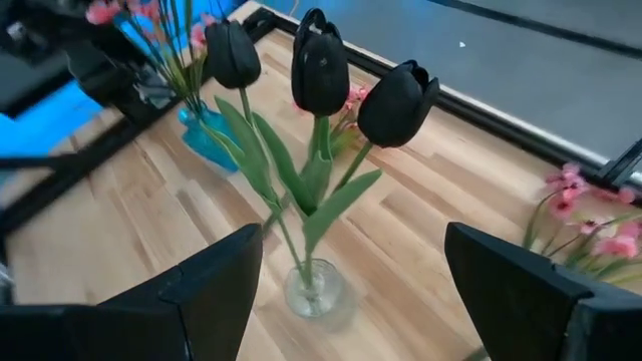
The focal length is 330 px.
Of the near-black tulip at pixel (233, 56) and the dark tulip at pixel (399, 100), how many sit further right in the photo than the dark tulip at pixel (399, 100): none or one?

none

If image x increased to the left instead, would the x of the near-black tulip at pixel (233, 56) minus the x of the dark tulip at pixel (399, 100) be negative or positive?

positive

